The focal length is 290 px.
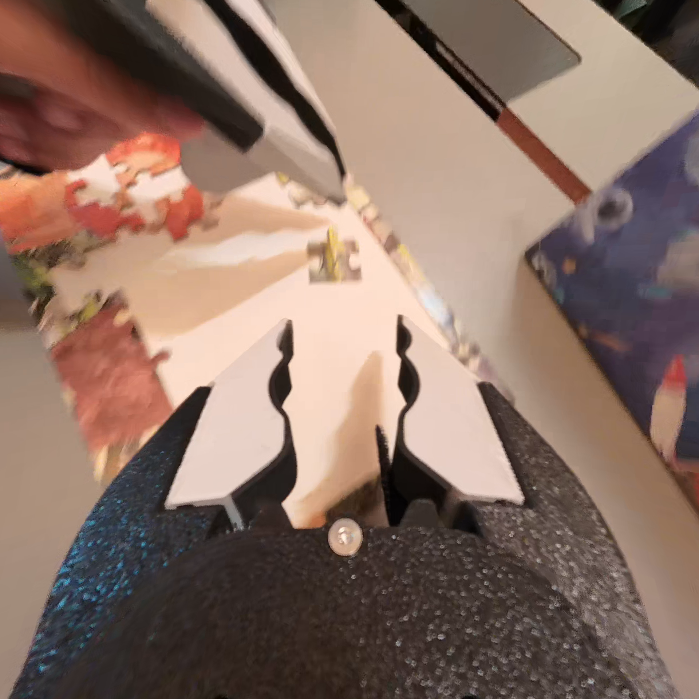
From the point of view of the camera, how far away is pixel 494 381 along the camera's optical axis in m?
0.177

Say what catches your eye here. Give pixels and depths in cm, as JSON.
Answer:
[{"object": "tray", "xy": [245, 302], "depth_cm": 18.2}]

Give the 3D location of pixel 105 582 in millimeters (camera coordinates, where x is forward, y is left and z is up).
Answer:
(49, 41, -39)

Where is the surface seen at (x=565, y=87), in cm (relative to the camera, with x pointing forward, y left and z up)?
(24.2, -17.9, 21.6)

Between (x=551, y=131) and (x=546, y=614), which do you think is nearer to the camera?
(x=546, y=614)

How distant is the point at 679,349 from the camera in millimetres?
147

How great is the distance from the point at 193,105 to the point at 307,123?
70 mm

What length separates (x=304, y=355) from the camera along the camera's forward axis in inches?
6.90

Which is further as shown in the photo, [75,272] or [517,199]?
[517,199]

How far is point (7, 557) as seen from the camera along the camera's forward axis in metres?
0.142

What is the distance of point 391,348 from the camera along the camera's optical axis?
179 mm

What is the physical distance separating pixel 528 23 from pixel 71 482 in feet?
1.574

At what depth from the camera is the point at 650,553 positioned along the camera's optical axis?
157 millimetres

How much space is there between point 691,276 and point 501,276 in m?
0.084

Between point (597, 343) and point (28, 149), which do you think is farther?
point (597, 343)

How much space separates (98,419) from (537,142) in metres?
0.354

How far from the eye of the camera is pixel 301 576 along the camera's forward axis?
0.153 ft

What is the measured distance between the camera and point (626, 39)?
0.261m
